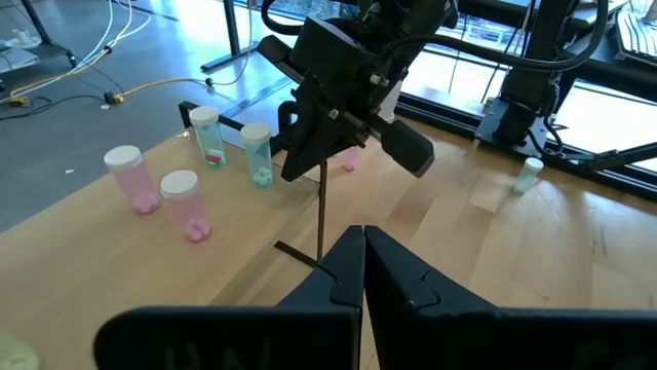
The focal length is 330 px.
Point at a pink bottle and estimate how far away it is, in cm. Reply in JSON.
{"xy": [124, 160], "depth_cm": 27.1}
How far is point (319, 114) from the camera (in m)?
0.292
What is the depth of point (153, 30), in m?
3.406
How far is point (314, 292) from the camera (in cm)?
6.4
